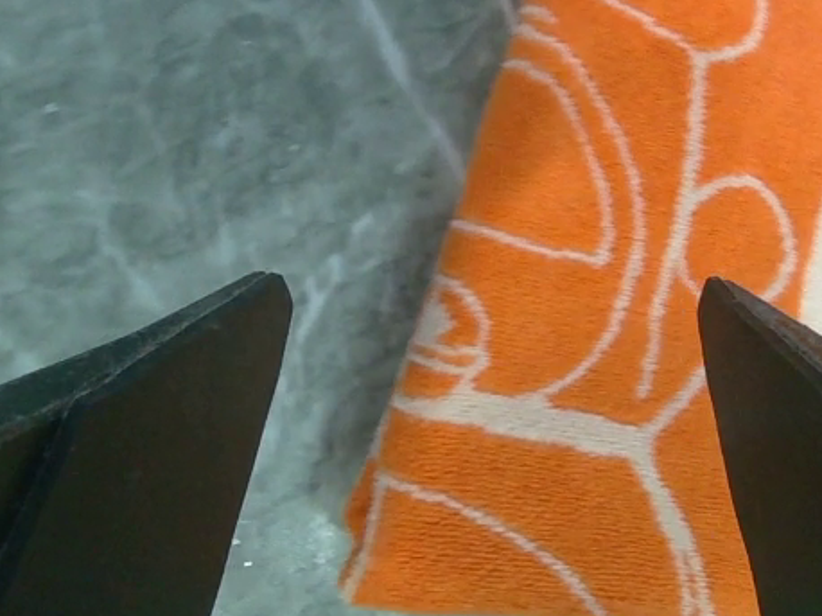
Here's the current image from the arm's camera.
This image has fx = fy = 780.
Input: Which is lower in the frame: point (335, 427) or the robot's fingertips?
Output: point (335, 427)
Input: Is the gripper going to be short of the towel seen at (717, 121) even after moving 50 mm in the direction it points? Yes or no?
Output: yes
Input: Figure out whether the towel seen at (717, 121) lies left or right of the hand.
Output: right
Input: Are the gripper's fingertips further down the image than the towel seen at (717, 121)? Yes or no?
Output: yes
